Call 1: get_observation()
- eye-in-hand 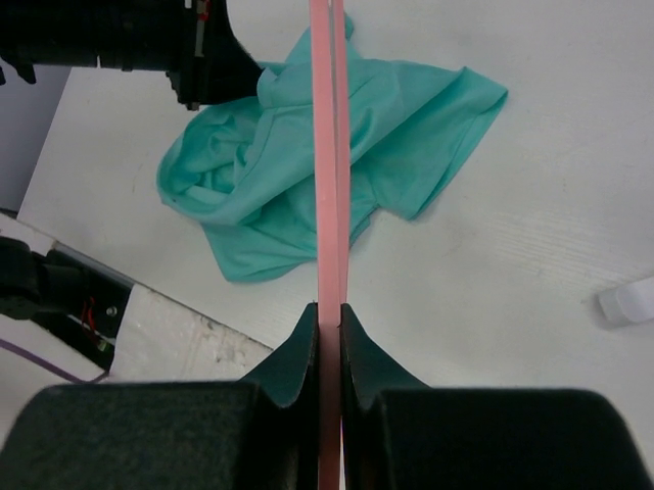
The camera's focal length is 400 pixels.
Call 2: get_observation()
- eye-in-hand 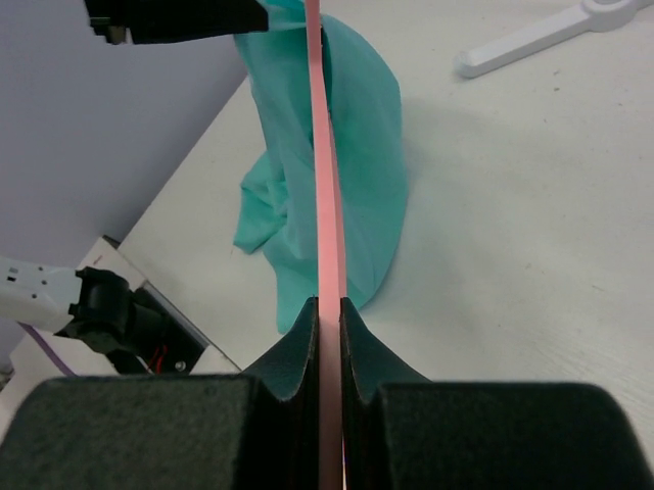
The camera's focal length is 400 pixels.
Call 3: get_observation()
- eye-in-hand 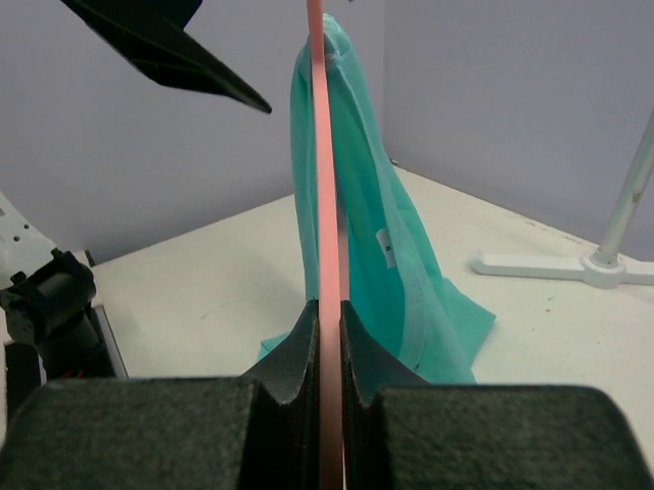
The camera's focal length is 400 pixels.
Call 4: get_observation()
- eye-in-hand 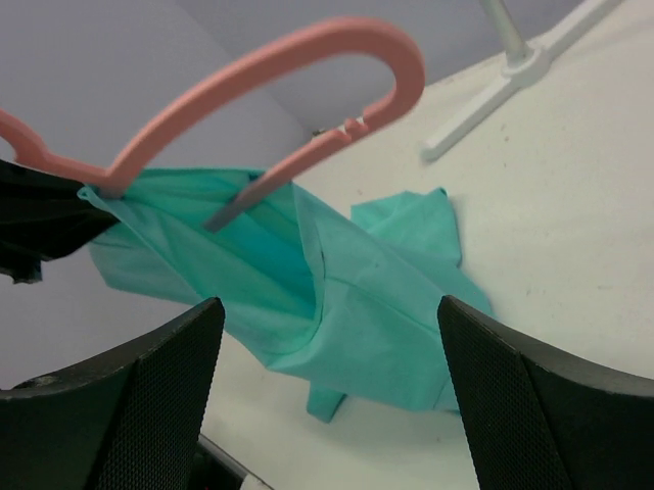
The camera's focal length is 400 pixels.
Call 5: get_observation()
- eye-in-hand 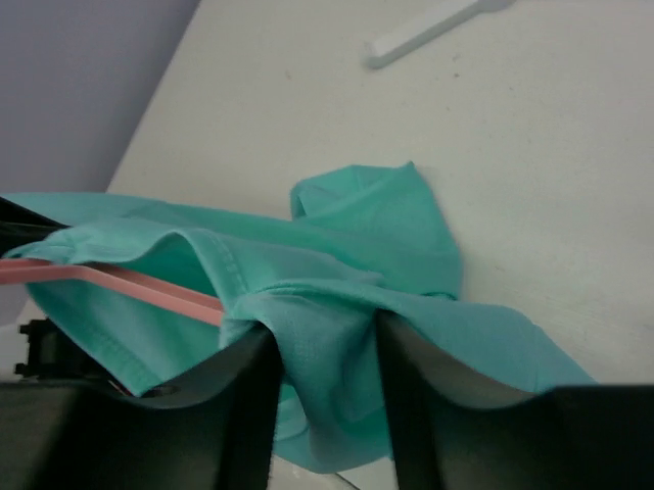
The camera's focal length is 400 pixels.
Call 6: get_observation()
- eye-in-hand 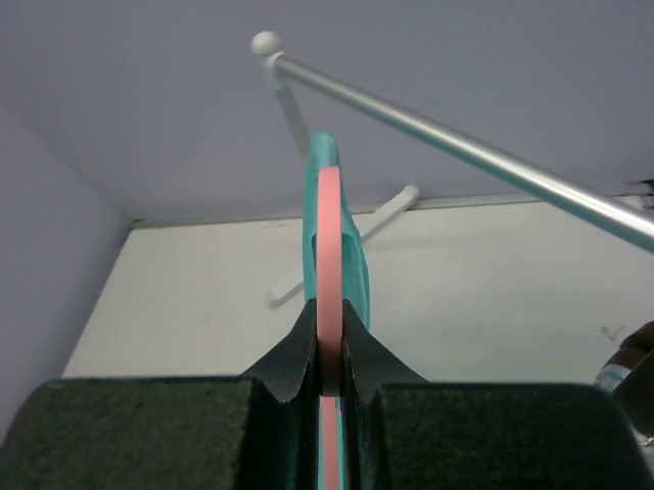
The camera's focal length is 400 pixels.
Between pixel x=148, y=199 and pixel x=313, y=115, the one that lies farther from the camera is pixel x=148, y=199.
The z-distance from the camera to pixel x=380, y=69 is 62.3 cm.
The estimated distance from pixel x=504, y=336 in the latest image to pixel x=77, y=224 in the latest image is 93.5 cm.
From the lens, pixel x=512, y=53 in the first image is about 38.6 cm away.
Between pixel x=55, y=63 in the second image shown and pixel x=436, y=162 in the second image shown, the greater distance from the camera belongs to pixel x=55, y=63 in the second image shown.
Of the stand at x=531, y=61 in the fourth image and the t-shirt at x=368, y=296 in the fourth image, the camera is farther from the stand.
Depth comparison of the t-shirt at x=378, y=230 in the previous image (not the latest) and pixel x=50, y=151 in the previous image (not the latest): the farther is pixel x=50, y=151 in the previous image (not the latest).
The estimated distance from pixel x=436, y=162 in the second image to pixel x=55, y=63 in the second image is 59.7 cm.
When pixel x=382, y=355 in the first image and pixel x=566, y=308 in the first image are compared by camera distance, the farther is pixel x=566, y=308 in the first image.
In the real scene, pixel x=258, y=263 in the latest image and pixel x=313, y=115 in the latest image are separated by 32.5 cm, point to point.
